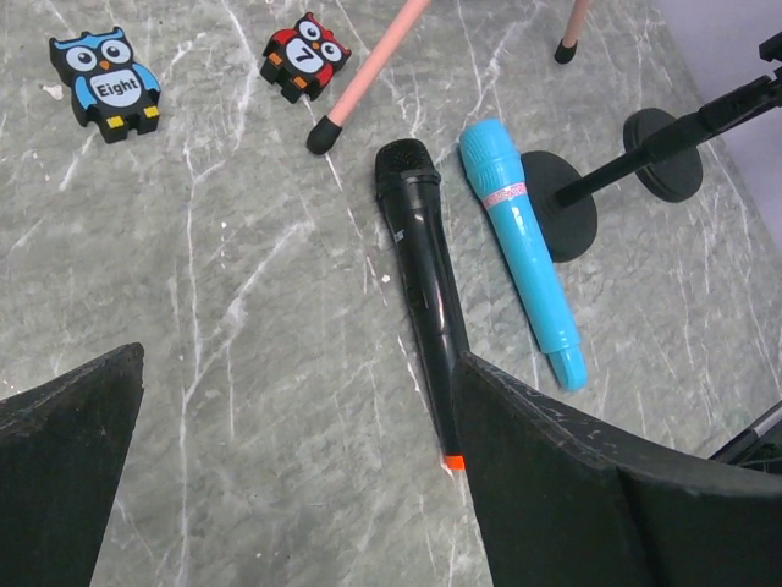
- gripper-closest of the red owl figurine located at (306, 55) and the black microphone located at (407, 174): the black microphone
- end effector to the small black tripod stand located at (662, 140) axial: 10.2 inches
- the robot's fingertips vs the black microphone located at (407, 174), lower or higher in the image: lower
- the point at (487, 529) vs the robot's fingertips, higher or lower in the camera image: lower
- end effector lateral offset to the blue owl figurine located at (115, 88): left 4.9 inches
